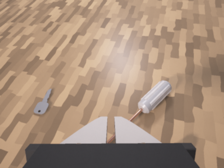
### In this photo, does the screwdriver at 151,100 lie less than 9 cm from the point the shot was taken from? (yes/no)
no

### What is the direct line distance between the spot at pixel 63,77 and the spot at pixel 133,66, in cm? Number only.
12.4

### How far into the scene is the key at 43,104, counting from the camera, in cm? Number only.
22.3

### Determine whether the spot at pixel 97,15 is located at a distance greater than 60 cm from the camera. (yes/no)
no

